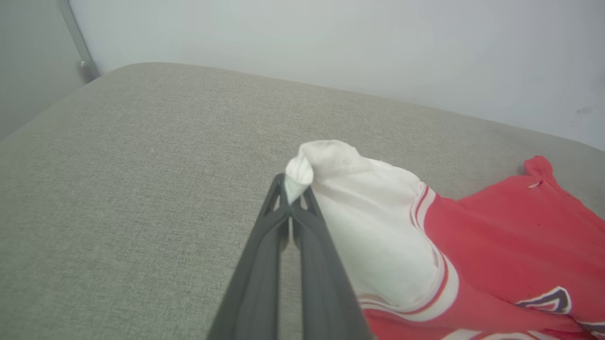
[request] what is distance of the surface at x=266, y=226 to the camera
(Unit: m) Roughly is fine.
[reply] 0.07
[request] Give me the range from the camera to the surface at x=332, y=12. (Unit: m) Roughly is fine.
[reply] 0.53
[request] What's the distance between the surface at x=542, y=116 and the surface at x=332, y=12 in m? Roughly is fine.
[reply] 0.68
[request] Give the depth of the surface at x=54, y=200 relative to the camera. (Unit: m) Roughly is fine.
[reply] 0.20
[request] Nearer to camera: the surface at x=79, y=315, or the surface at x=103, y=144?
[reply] surface at x=79, y=315
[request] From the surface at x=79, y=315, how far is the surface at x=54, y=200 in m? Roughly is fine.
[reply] 0.11
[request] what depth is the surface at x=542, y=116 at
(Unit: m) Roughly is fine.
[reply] 0.64
